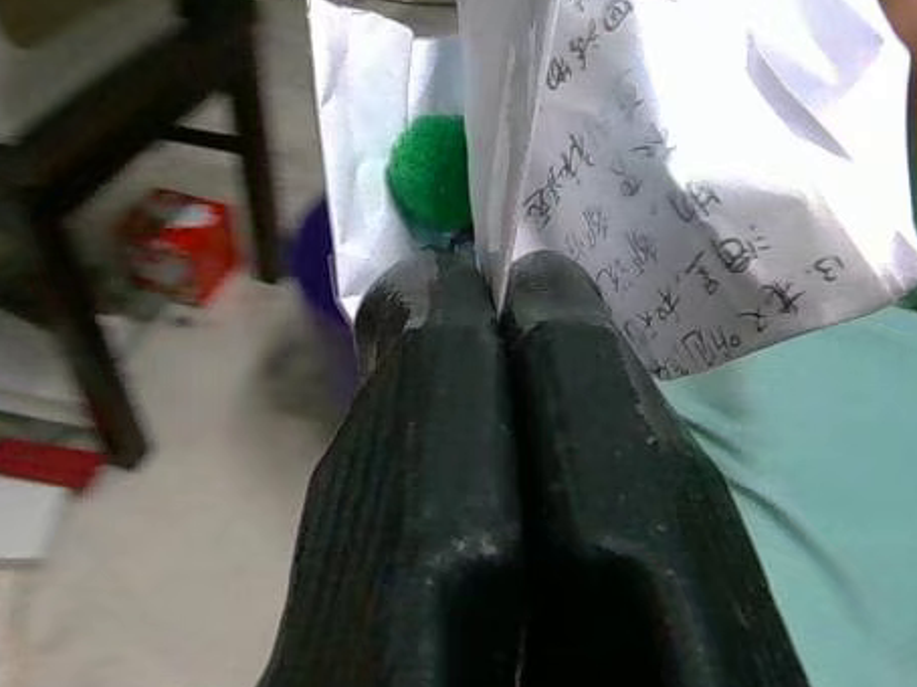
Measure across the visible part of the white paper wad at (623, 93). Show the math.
Actual size ≈ 8.9 cm
Edges: (322, 125), (908, 63)
Size in the image = √((908 - 322)² + (125 - 63)²) = 589 px
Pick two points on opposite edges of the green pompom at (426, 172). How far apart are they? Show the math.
Actual size ≈ 1.7 cm
Edges: (423, 116), (431, 230)
Size in the image = √((431 - 423)² + (230 - 116)²) = 114 px
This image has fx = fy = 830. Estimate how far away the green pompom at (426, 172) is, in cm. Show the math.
Depth = focal length · actual size / size in the image = 830 · 1.7 / 114 = 12.4 cm
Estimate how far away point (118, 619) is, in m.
0.875
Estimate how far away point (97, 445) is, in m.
1.011
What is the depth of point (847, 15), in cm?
12.4
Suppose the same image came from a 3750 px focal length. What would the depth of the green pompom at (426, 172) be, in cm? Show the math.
Depth = focal length · actual size / size in the image = 3750 · 1.7 / 114 = 55.9 cm
